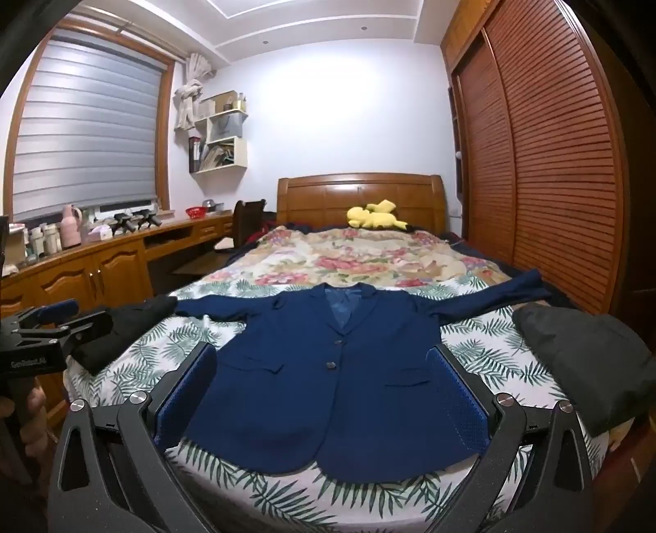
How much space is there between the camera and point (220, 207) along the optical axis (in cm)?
241.1

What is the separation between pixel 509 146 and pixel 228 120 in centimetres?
227.1

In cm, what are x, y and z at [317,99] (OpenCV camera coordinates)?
(-3.5, -163.5, 199.1)

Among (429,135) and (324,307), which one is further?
(429,135)

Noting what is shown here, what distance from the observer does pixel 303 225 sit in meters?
2.00

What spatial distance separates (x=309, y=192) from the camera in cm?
216.7

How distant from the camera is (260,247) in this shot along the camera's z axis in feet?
5.51

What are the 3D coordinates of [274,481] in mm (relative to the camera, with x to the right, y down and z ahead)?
(-56, 256, 226)

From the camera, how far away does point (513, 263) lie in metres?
0.98

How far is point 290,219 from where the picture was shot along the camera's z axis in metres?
2.19

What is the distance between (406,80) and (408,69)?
0.15 m

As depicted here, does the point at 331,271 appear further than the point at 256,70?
No

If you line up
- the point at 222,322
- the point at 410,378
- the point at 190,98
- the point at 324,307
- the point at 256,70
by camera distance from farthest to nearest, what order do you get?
the point at 256,70
the point at 190,98
the point at 324,307
the point at 222,322
the point at 410,378

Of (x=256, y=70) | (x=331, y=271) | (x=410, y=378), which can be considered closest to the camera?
(x=410, y=378)

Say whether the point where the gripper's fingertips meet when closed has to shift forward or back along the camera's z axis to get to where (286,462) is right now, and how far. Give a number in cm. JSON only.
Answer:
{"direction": "forward", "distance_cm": 11.9}

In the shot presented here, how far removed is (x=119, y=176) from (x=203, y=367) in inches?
82.15

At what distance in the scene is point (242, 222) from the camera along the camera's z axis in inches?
63.15

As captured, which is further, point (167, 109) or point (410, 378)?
point (167, 109)

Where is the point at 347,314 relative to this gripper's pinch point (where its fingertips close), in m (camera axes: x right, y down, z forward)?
(0.074, 0.081, 0.564)

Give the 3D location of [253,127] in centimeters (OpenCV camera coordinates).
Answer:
(-66.3, -143.5, 215.1)

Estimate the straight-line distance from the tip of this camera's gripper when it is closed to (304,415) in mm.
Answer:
254

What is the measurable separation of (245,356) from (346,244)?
130.8cm

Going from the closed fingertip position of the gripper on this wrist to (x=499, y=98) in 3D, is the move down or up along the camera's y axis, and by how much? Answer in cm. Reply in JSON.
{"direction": "up", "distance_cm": 96.5}

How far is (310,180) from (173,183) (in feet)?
4.20

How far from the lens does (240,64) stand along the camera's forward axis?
6.434 ft

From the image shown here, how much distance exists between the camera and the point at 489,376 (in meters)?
0.36

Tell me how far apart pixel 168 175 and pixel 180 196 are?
0.804ft
